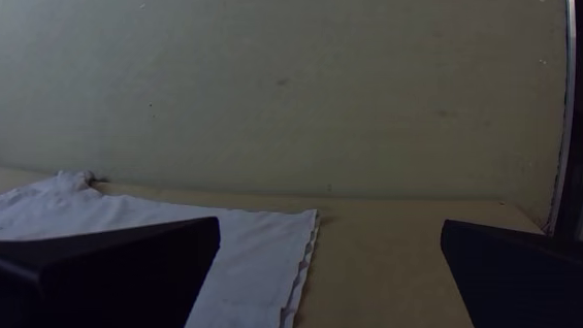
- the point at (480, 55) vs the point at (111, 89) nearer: The point at (480, 55).
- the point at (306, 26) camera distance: 52.5 cm.
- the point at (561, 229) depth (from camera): 51.3 cm.
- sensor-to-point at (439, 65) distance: 50.1 cm.
